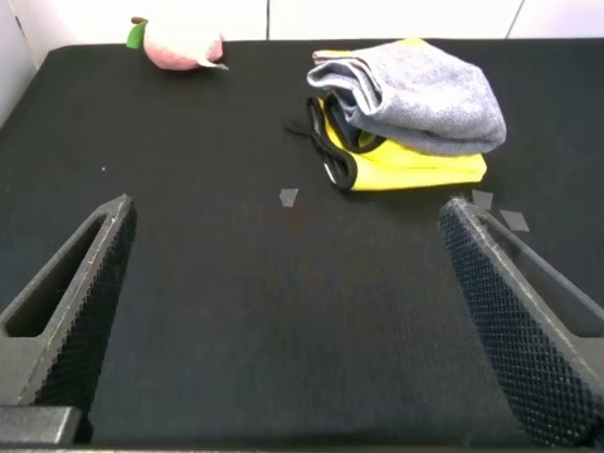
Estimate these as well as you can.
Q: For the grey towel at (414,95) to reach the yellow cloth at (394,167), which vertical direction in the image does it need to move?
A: down
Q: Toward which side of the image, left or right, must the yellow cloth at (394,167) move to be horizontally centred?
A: left
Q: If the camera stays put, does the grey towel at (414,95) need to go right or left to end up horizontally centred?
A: left
